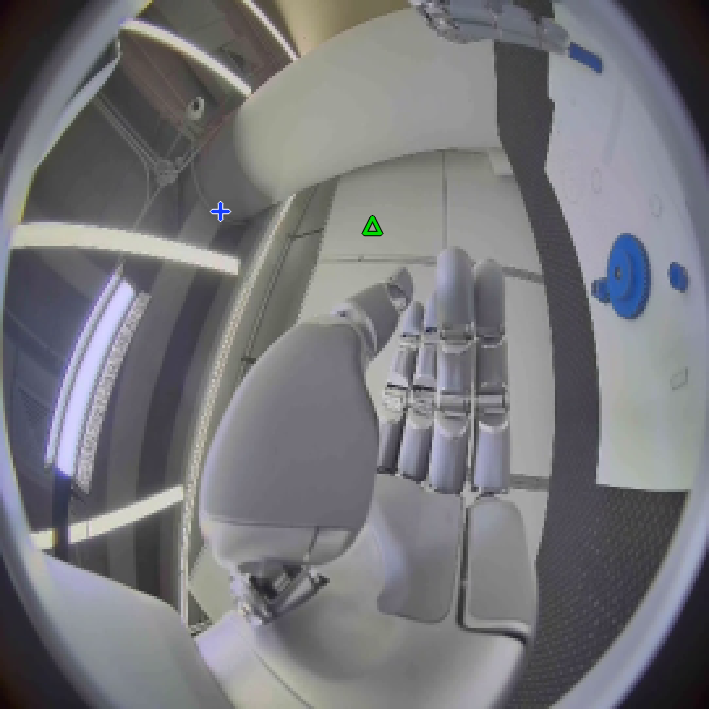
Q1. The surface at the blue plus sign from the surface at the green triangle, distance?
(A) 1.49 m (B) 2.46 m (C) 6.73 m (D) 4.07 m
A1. A

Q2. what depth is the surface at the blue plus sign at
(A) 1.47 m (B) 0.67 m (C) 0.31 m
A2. A

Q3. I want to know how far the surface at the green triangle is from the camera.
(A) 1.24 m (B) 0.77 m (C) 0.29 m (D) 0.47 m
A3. A

